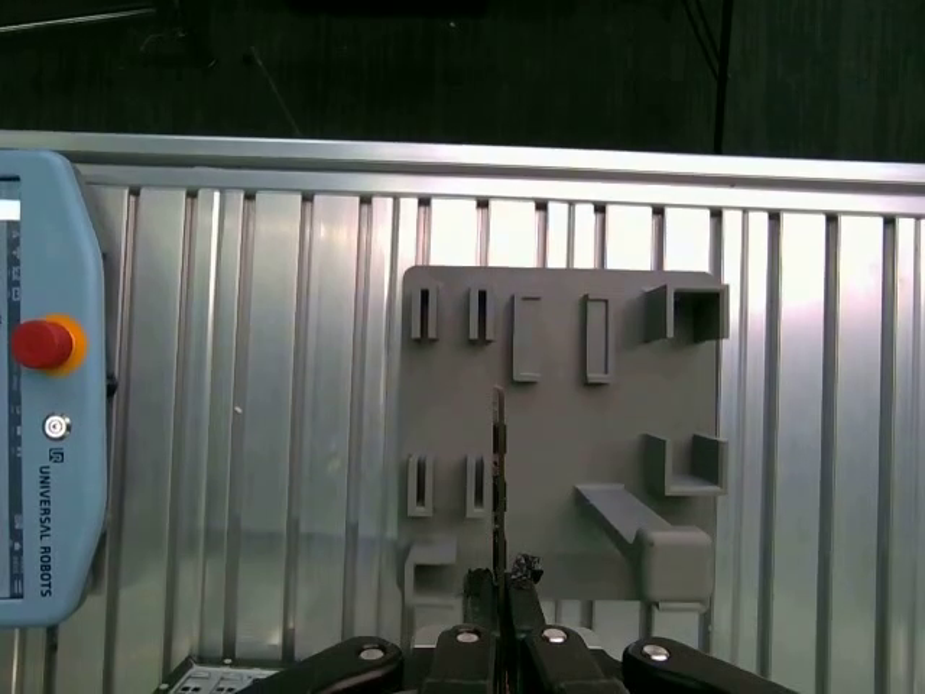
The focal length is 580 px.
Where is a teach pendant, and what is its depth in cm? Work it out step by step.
Position in the image: (44, 479)
Edges: (54, 152), (54, 623)
Span in the image = 623 - 152 = 471 px
Physical span ≈ 28.8 cm
Distance from the camera = focal length * physical span / span in the image = 580 * 28.8 / 471 = 35.5 cm
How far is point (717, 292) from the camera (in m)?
0.341
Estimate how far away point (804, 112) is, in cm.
119.7
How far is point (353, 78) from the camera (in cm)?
117.8
